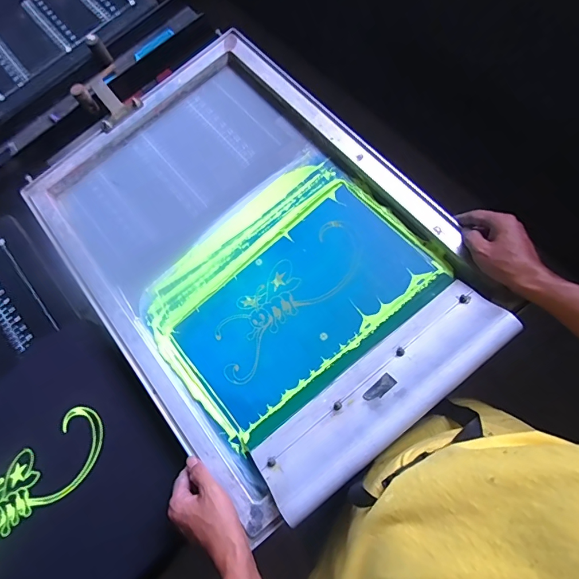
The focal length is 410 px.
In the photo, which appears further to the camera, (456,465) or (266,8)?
(266,8)

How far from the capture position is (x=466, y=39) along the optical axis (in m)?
1.03

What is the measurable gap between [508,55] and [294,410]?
3.251 feet

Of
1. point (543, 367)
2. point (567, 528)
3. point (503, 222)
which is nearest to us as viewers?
point (567, 528)

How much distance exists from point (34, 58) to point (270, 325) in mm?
723

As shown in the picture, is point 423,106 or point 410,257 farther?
point 423,106

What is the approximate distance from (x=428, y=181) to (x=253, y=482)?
1.39m

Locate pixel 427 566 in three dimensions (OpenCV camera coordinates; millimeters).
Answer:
(99, 198, 291)

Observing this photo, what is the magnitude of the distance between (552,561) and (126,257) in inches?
24.06

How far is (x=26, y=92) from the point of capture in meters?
0.78

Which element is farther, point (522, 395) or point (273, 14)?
point (273, 14)

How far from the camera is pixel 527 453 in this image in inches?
12.03

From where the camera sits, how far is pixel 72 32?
2.623ft

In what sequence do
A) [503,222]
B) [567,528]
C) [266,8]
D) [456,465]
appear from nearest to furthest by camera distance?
1. [567,528]
2. [456,465]
3. [503,222]
4. [266,8]

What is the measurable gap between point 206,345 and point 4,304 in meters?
0.35

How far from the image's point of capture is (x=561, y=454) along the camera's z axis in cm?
28.8

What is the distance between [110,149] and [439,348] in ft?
2.00

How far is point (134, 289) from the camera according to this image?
61.5 centimetres

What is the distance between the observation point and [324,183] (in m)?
0.63

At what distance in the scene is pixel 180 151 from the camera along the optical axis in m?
0.69

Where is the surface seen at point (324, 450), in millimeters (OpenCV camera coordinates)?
(41, 188, 474)

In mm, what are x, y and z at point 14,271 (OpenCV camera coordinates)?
(-454, -30, 673)

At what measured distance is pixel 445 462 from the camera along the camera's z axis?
0.35m
